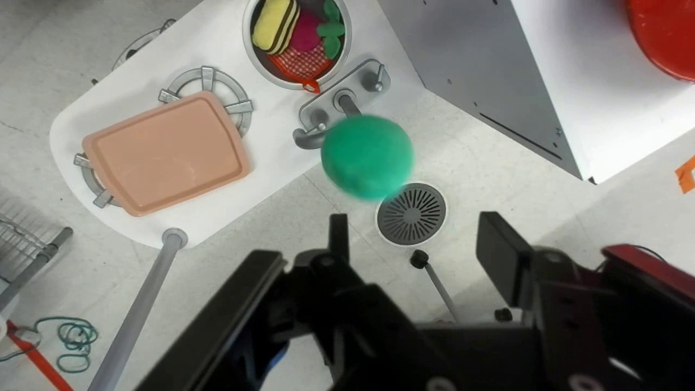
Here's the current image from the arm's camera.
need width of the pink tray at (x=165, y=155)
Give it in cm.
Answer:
Roughly 14.9 cm.
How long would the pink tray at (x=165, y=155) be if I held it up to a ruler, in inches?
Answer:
Around 9.0 in, longest side.
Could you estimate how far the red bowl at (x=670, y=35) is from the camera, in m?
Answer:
I'd estimate 0.251 m.
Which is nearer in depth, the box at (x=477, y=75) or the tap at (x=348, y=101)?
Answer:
The box is nearer the lens.
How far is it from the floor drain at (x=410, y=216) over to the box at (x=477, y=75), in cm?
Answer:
Looks like 86.7 cm.
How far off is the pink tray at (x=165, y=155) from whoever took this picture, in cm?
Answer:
Close to 62.4 cm.
